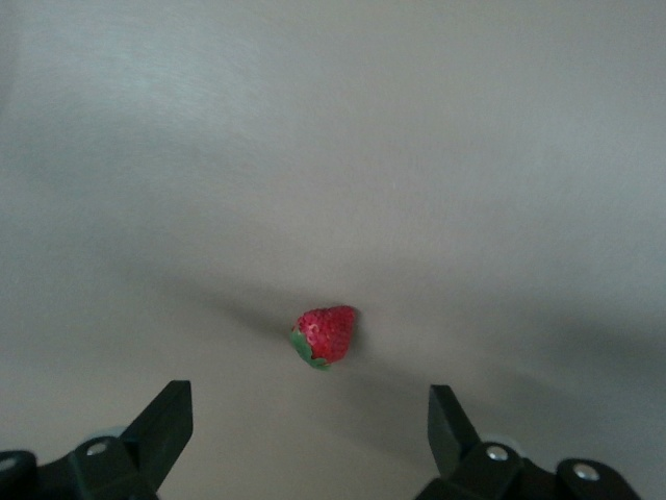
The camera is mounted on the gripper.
how far is the small red strawberry in front of gripper along the direction its pointing
Answer in centimeters. Answer in a sentence. It's 4.3 cm.
Is the robot's tool lined up with the small red strawberry, allowing 4 cm of error? Reply YES or NO. YES.
